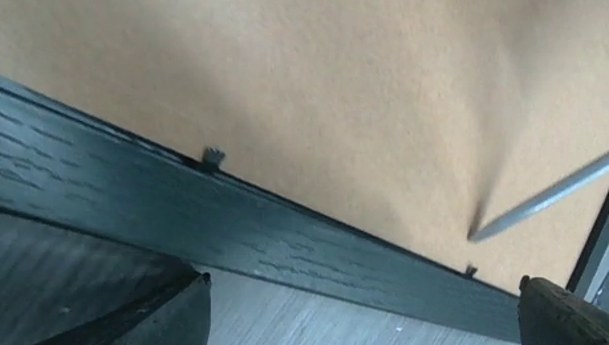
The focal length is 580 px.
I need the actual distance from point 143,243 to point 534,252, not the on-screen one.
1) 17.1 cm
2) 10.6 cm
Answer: 1
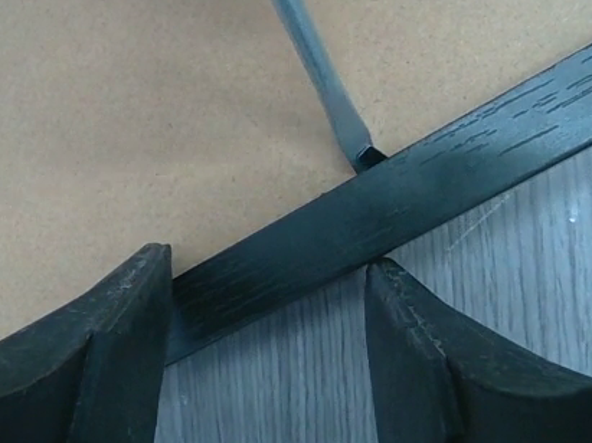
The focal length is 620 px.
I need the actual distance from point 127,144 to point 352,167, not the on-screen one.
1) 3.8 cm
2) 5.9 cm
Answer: 2
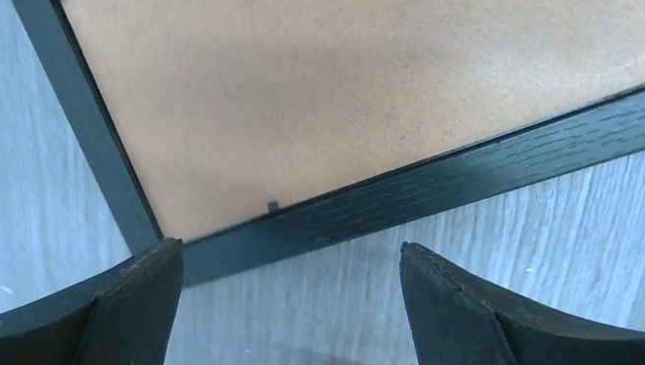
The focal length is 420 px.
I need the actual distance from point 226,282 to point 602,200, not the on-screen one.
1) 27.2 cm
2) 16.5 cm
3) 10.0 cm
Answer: 2
